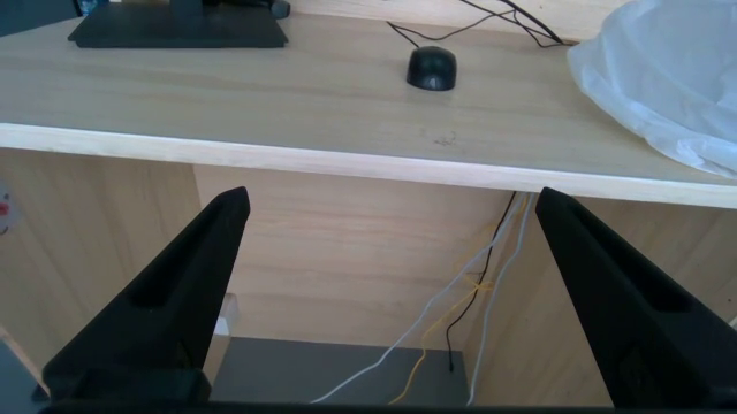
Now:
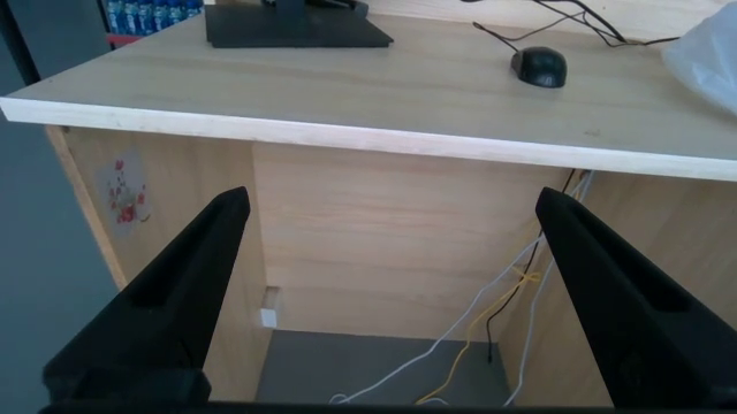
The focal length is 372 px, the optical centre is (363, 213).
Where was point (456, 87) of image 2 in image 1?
[325, 91]
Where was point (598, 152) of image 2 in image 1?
[440, 161]
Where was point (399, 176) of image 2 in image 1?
[342, 181]
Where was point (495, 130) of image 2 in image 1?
[331, 137]
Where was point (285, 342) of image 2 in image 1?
[242, 348]
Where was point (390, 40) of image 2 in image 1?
[286, 40]
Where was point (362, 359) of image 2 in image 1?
[319, 366]
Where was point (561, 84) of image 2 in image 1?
[449, 87]
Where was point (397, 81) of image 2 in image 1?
[264, 84]
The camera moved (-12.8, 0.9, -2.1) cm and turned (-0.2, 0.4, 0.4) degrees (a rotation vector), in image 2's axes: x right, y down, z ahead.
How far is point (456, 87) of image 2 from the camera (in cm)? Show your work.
Match in image 1: (325, 91)
Lens distortion: small
With the camera's turn undone = (325, 91) rotated by (0.2, -0.4, -0.4) degrees = (321, 90)
Shift in x = 321 - 456 = -135 px
Pixels from centre = 321 - 363 = -42 px
Depth = (focal length * move right - pixels from centre * move ahead) / shift = (372 * (-12.8) - (-42) * (-2.1)) / (-135) = (-4761.6 - 88.2) / (-135) = -4849.8 / (-135) = 35.9 cm
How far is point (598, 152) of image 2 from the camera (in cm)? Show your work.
Match in image 1: (440, 161)
Lens distortion: small
With the camera's turn undone = (440, 161) rotated by (0.2, -0.4, -0.4) degrees = (437, 159)
Shift in x = 437 - 598 = -161 px
Pixels from centre = 437 - 363 = 74 px
Depth = (focal length * move right - pixels from centre * move ahead) / shift = (372 * (-12.8) - 74 * (-2.1)) / (-161) = (-4761.6 - (-155.4)) / (-161) = -4606.2 / (-161) = 28.6 cm
